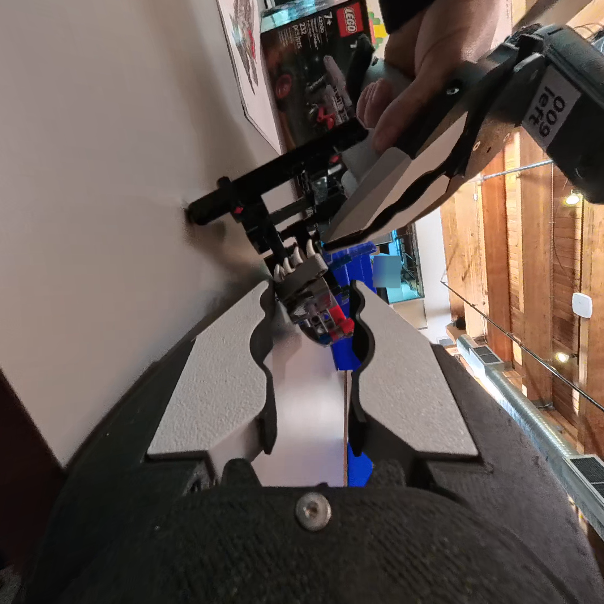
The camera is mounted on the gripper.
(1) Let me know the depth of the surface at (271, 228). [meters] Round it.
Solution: 0.15m
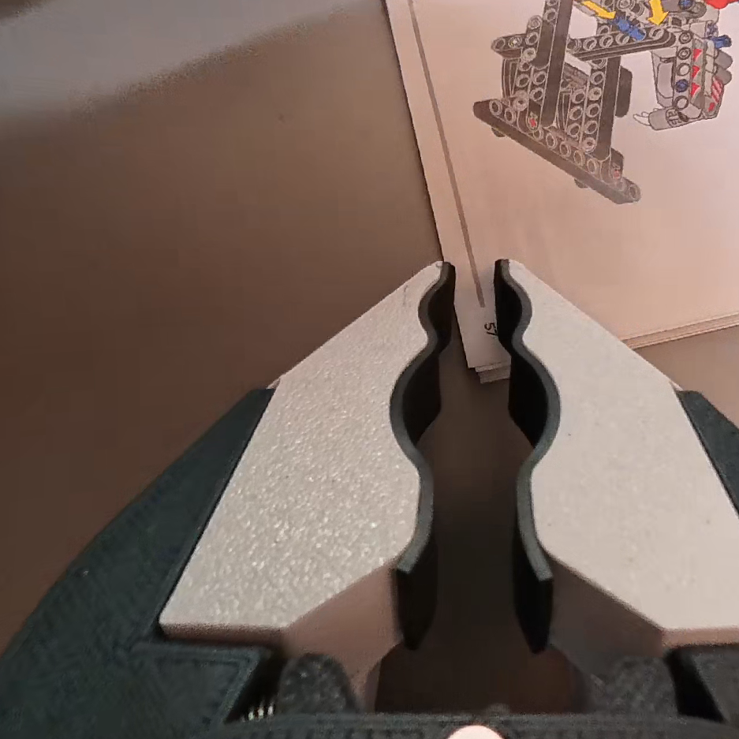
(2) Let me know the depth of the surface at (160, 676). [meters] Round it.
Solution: 0.07m
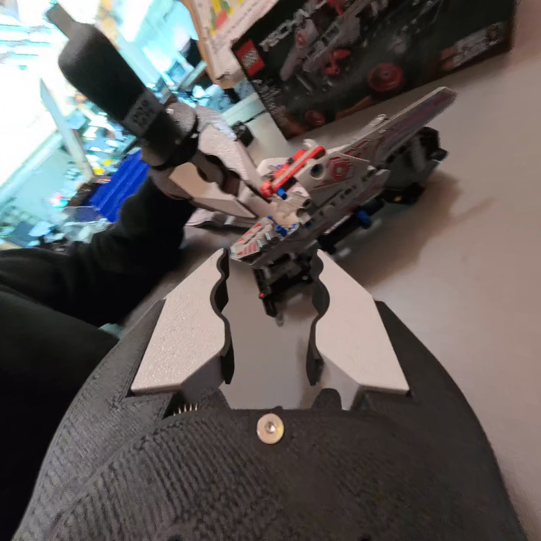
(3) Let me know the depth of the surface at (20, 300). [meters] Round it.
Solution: 0.26m
